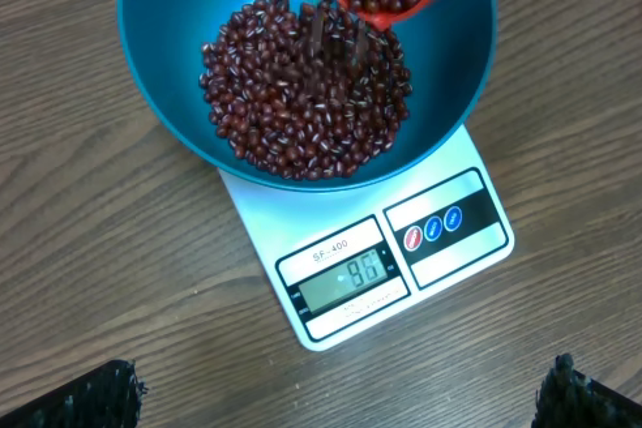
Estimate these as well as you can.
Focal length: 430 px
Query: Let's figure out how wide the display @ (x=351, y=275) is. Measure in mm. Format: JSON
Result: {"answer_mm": 19}
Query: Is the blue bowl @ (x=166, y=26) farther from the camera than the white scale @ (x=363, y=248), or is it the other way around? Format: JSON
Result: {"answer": "white scale"}
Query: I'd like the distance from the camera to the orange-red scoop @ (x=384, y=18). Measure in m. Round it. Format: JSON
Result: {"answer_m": 0.16}
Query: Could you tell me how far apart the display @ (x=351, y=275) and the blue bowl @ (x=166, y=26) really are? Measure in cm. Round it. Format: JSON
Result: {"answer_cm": 17}
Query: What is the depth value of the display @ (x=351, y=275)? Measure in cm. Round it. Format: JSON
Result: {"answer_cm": 26}
